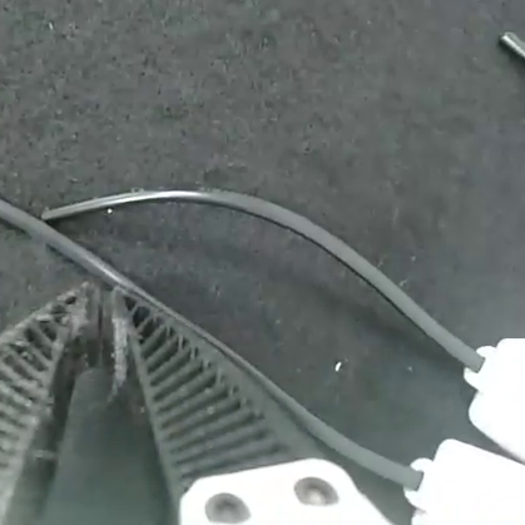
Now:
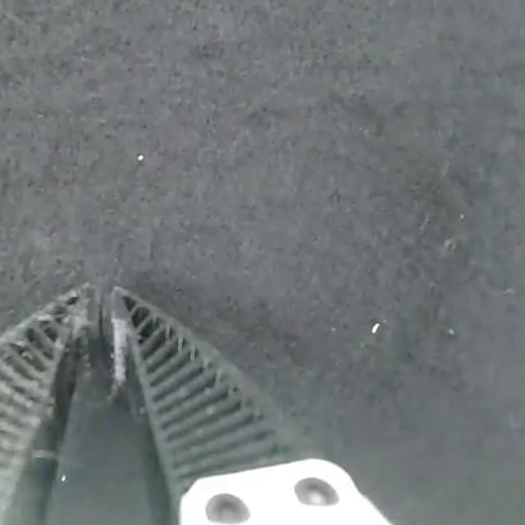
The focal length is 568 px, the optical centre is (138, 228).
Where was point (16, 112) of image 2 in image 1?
out of view
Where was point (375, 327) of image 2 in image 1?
[336, 366]
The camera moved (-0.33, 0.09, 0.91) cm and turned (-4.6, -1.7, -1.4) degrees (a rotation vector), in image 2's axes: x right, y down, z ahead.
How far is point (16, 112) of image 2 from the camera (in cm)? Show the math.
In image 1: out of view, so can't triangulate
Depth by eye ≈ 13.7 cm
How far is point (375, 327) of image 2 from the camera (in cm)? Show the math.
In image 1: (336, 366)
Lens distortion: small
Corrected for the turn = (336, 366) rotated by (4.6, 1.7, 1.4) degrees = (349, 325)
Parallax in x = 349 - 375 = -26 px
Pixels from centre = 349 - 138 = 211 px
Depth = (focal length × move right - pixels from centre × move ahead) / parallax = (568 × (-0.33) - 211 × 0.91) / (-26) = (-187.44 - 192.01) / (-26) = -379.45 / (-26) = 14.6 cm
